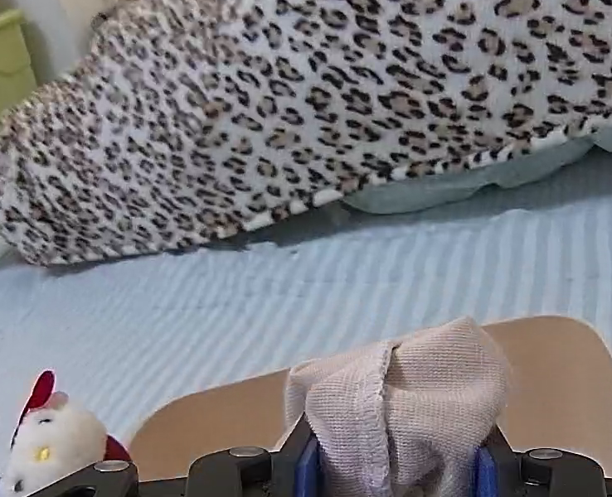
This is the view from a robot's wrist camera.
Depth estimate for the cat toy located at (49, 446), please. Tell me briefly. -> Approximately 219 millimetres.
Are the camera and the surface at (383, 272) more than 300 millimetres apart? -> Yes.
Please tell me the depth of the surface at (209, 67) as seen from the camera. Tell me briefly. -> Around 715 millimetres.
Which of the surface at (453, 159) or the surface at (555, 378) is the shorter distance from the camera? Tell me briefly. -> The surface at (555, 378), by the look of it.
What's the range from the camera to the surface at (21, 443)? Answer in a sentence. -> I'd estimate 221 millimetres.
